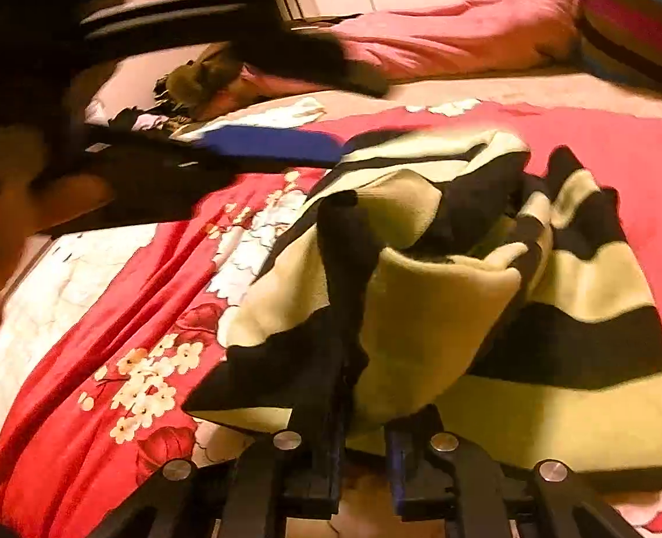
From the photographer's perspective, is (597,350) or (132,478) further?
(132,478)

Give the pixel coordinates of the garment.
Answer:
[484, 308]

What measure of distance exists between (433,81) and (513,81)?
0.542 ft

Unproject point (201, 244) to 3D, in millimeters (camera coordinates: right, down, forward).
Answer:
(-144, -28, 376)

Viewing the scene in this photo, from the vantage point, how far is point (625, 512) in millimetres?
80

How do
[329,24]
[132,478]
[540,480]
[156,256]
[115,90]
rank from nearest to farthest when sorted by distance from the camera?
[540,480] → [132,478] → [156,256] → [329,24] → [115,90]

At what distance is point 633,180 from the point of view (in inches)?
8.70

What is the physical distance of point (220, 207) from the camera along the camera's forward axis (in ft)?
1.361

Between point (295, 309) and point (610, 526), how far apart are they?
0.147 metres

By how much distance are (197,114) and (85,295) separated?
2.894ft

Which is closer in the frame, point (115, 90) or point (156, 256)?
point (156, 256)

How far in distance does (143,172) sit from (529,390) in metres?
0.170

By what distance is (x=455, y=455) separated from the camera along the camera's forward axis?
0.070m

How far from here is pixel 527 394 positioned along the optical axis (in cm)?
12.4

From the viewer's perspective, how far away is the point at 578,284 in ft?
0.493

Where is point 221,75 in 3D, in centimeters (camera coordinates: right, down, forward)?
(-34.9, -59.7, 95.2)

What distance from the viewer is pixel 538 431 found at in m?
0.113

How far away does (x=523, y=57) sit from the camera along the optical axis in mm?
546
